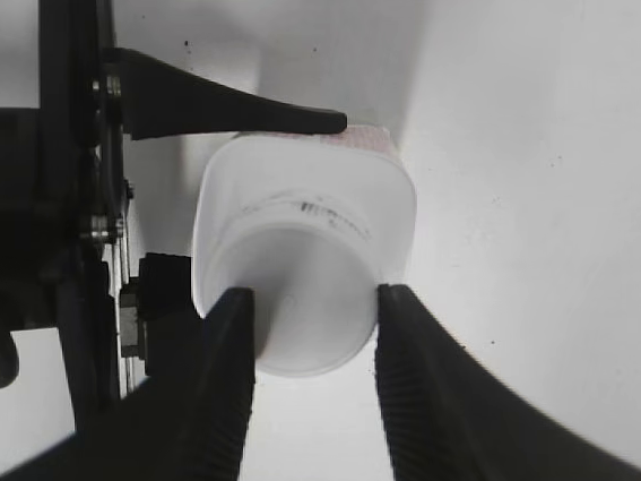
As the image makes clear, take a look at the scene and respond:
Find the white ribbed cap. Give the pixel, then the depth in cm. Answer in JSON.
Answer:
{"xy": [311, 321], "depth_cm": 12.0}

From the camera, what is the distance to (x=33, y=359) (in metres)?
0.276

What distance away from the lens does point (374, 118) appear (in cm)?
22.6

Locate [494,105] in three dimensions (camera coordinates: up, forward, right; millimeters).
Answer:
(54, 222, 70)

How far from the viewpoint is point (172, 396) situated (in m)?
0.079

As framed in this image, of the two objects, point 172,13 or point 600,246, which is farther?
point 600,246

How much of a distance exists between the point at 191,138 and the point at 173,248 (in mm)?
52

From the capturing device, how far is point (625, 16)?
207mm

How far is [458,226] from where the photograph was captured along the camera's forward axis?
24.1 cm

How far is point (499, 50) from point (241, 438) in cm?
17.5

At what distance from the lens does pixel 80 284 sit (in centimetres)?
15.7

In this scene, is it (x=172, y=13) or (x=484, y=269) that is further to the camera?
(x=484, y=269)

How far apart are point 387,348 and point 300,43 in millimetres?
149

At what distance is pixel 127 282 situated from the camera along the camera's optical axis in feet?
0.611

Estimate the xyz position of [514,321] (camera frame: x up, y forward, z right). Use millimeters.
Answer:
(-37, 256, 89)

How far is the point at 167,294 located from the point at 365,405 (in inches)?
5.32

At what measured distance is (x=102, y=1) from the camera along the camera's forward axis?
0.521 feet

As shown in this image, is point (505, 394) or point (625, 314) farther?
point (625, 314)
